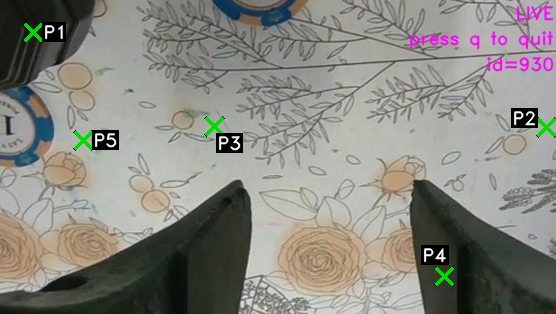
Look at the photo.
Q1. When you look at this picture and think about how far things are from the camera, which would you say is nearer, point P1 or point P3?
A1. That's point P1.

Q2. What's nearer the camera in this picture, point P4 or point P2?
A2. I'd say point P4.

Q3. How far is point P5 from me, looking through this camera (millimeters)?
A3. That's 213 mm.

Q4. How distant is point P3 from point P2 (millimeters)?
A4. About 131 mm.

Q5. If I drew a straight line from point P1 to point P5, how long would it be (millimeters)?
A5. Straight line: 82 mm.

